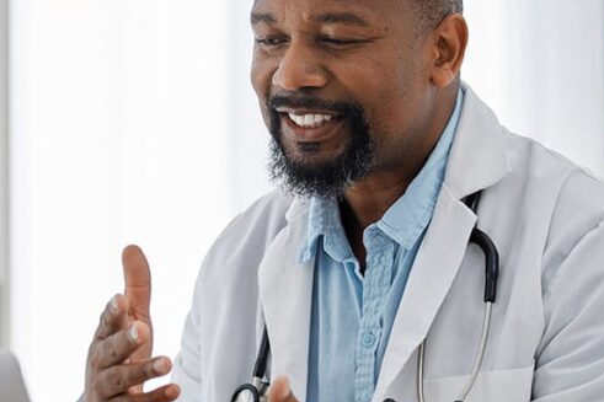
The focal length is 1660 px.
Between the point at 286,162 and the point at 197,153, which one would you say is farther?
the point at 197,153

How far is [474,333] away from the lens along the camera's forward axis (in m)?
1.72

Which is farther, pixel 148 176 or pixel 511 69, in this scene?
pixel 511 69

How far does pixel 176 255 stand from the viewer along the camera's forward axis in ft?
10.4

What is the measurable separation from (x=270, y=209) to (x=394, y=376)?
0.41 m

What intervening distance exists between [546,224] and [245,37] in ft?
5.24

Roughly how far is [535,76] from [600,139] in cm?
38

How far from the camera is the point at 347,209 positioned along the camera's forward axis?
1.94m

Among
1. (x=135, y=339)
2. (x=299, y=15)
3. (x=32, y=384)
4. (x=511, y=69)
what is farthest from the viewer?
(x=511, y=69)

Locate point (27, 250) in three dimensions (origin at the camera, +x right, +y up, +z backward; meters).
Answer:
(-0.51, -0.09, -3.06)

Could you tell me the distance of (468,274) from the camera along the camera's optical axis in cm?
176

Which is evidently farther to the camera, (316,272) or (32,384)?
(32,384)

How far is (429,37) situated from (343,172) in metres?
0.19

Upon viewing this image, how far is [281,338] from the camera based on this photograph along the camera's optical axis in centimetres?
185

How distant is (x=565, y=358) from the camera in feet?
5.48

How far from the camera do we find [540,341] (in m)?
1.70

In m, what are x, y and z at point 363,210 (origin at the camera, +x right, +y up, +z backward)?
(0.07, -0.01, -1.92)

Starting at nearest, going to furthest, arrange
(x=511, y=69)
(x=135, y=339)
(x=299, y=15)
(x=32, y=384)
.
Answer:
1. (x=135, y=339)
2. (x=299, y=15)
3. (x=32, y=384)
4. (x=511, y=69)

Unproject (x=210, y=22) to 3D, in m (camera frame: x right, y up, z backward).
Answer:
(-0.18, 0.35, -3.24)

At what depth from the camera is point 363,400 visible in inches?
70.7

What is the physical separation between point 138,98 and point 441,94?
137 centimetres

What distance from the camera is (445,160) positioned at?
6.19 ft

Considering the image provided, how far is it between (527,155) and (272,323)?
1.12 feet
